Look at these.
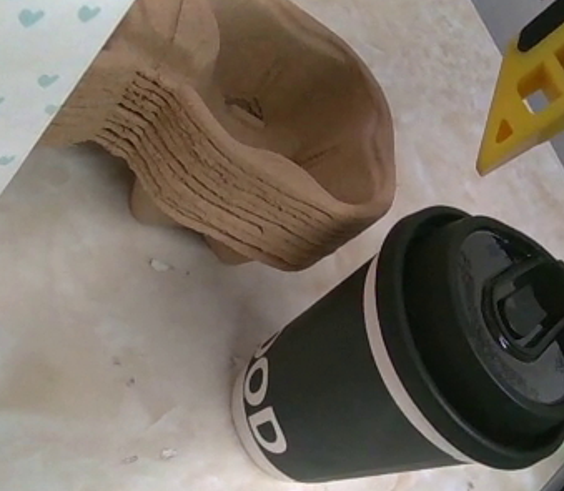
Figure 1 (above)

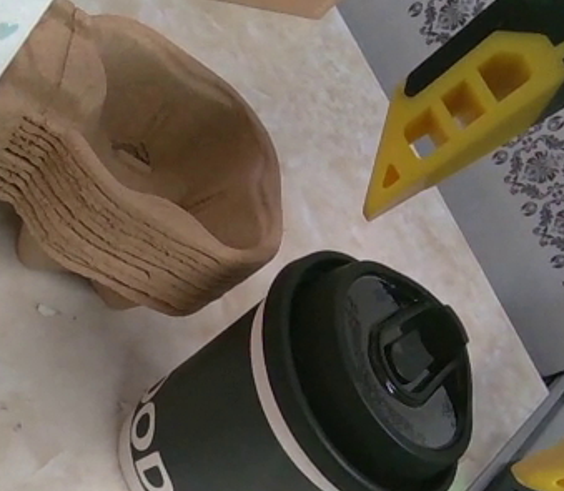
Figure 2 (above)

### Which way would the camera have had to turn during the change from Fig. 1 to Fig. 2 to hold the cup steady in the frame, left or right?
Left.

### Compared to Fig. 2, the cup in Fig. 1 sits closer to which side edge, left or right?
Right.

